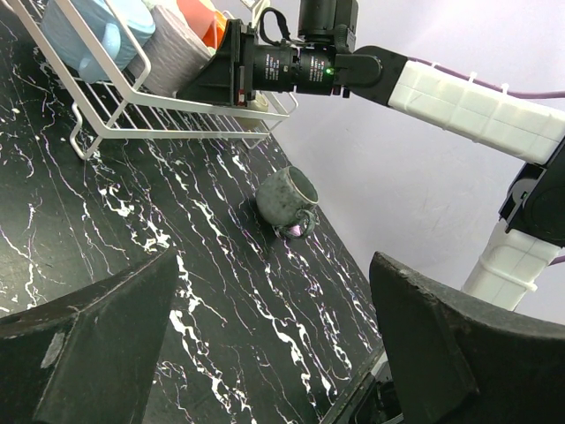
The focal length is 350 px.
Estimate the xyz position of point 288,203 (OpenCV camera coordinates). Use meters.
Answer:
(0.019, -0.017, 0.556)

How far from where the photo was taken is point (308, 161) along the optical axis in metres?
0.884

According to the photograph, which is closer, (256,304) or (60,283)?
(60,283)

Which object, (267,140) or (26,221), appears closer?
(26,221)

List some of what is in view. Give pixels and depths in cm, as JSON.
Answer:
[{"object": "dark grey mug", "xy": [287, 194], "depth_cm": 55.3}]

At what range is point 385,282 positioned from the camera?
0.415 feet

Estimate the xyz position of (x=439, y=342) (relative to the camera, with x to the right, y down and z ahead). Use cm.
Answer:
(4.0, 3.1, 8.4)

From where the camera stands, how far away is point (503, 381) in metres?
0.061

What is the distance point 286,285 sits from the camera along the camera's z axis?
1.746ft

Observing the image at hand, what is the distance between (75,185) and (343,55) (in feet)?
1.082

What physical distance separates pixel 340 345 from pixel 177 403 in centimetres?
31.1

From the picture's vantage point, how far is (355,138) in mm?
822

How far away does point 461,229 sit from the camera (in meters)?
0.715

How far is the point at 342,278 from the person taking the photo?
27.39 inches

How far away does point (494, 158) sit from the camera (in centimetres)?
67.9

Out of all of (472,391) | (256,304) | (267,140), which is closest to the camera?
(472,391)

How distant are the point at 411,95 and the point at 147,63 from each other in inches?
11.17

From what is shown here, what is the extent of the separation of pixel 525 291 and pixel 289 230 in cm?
34.8
